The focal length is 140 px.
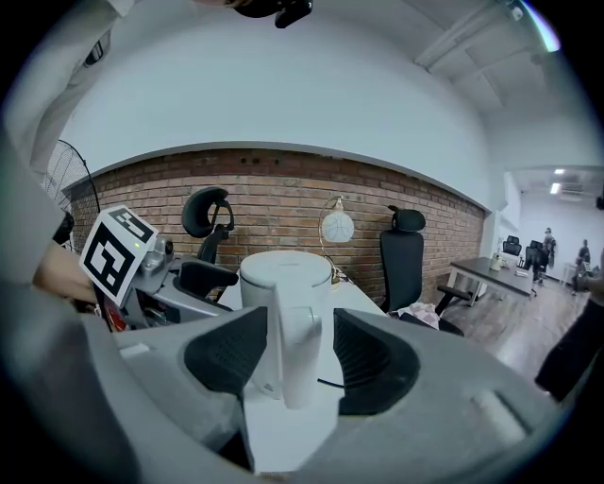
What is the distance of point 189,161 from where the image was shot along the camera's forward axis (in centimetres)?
63.6

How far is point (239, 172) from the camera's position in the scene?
701 mm

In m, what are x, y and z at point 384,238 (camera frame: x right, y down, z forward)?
(0.442, 0.004, 0.693)

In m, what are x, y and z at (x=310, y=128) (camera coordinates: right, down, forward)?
(0.044, -0.551, 0.611)

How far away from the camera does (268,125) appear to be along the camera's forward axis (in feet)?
1.914

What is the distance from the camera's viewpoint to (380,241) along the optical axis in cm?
69.5

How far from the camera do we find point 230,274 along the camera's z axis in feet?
0.702

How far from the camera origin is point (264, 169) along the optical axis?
2.363 ft

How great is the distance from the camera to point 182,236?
28.17 inches

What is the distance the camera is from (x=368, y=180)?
813 mm

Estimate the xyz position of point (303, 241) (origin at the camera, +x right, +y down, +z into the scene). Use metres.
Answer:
(0.013, 0.021, 0.821)

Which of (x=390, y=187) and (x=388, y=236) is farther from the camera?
(x=390, y=187)

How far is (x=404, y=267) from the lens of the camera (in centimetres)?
72.7

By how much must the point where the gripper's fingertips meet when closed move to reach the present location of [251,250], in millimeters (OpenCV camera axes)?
(-279, 22, 684)

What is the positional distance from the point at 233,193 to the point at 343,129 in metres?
0.686

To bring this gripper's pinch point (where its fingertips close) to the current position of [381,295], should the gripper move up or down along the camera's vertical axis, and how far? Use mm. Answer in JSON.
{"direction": "down", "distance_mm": 395}

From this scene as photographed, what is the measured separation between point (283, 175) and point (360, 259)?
2.321ft

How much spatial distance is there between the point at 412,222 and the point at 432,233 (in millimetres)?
526

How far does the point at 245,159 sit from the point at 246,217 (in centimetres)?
32.5

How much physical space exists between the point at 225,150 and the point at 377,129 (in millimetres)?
874

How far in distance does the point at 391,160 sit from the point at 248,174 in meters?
0.818

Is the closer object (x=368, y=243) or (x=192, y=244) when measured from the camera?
(x=192, y=244)

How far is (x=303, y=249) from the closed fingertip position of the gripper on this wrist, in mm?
724

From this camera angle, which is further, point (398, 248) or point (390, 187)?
point (390, 187)

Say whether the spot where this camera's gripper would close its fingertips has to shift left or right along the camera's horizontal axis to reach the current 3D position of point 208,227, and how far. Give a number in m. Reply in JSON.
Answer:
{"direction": "left", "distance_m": 0.293}
